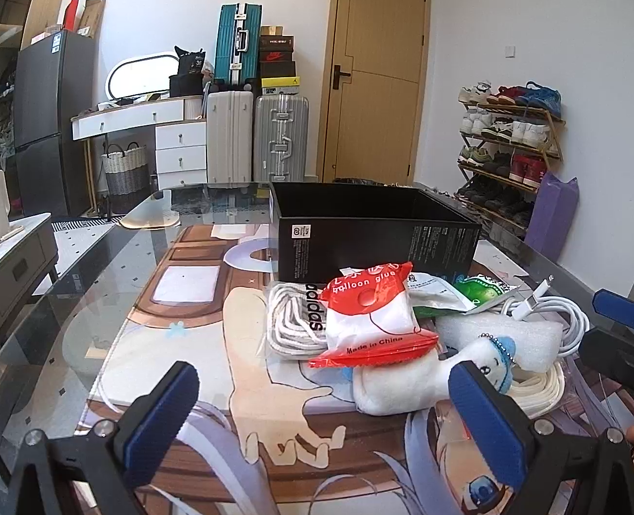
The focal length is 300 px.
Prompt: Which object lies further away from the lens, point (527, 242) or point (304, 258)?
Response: Point (527, 242)

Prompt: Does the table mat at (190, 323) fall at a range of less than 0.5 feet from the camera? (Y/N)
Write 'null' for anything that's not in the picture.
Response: N

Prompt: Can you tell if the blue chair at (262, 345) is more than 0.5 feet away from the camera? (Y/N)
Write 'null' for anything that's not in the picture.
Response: null

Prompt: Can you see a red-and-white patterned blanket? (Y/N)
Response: N

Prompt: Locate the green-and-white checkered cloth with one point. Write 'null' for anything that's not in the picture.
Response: null

